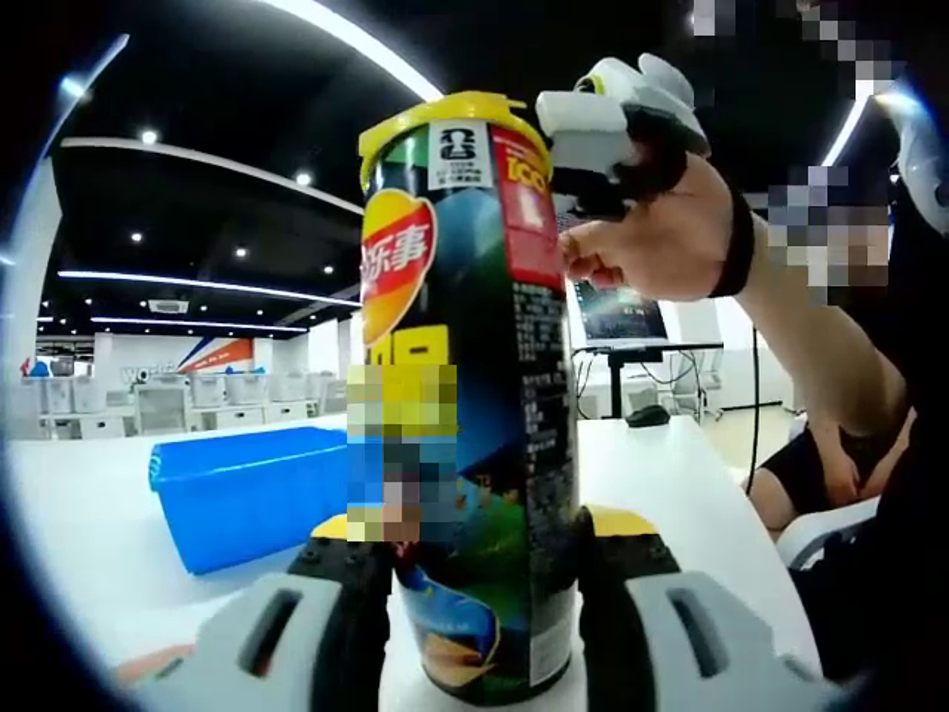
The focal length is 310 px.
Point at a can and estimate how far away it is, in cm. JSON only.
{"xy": [463, 267], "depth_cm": 6.9}
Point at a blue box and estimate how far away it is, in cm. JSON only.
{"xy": [245, 497], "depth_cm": 15.4}
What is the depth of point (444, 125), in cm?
7.0
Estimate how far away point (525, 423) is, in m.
0.068
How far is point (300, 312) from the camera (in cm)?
529.5
